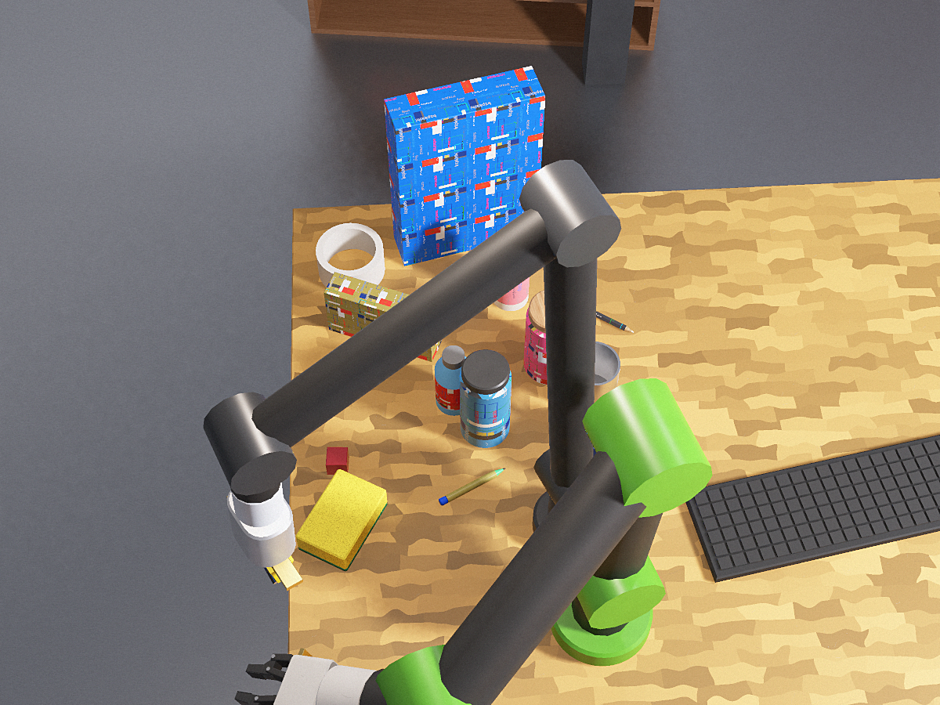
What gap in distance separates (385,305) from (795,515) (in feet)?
2.001

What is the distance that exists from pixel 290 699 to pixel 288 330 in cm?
157.7

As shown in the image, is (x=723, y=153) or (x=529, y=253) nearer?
(x=529, y=253)

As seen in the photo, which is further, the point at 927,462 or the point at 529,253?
the point at 927,462

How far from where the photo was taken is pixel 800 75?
3429 millimetres

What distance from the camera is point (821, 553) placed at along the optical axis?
1857 millimetres

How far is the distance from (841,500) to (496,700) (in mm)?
526

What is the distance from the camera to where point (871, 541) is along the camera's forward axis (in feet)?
6.122

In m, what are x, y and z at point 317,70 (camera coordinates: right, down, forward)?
(-0.361, -0.667, 3.440)

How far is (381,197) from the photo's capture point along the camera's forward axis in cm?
322.5

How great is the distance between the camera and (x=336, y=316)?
6.656 ft

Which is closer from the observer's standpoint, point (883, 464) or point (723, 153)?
point (883, 464)

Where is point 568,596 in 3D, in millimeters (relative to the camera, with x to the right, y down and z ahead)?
(98, 243, 1447)

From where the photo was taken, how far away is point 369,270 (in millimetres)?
2066

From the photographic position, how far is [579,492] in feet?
4.765

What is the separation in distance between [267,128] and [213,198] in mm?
231

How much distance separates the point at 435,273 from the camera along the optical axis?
2122 millimetres
